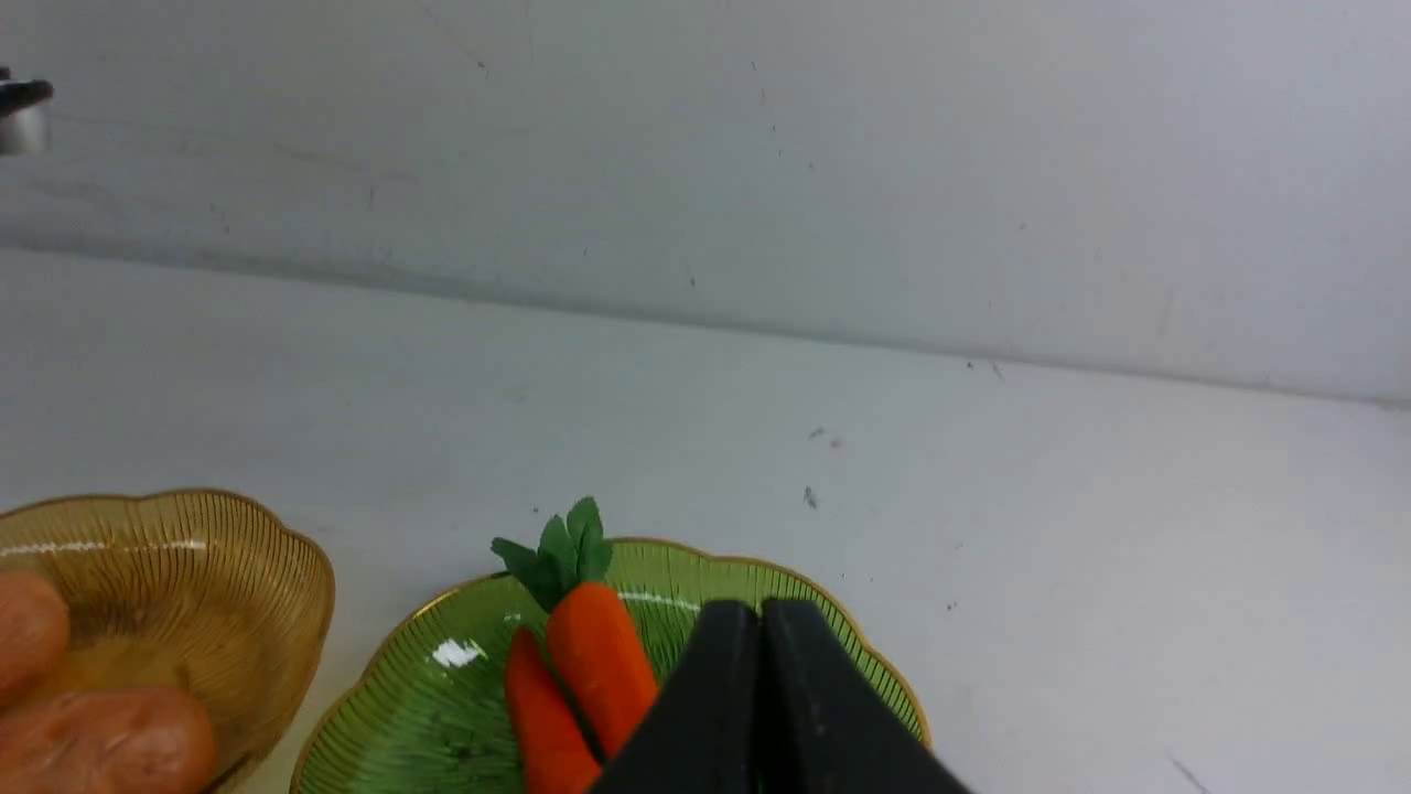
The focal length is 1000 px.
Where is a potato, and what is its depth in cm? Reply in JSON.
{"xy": [31, 602], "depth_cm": 41.7}
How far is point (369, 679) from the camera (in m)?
0.409
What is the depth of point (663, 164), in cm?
65.3
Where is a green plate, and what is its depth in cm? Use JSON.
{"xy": [413, 735], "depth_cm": 41.3}
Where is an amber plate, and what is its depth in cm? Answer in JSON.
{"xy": [193, 582], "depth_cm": 48.1}
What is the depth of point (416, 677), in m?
0.424
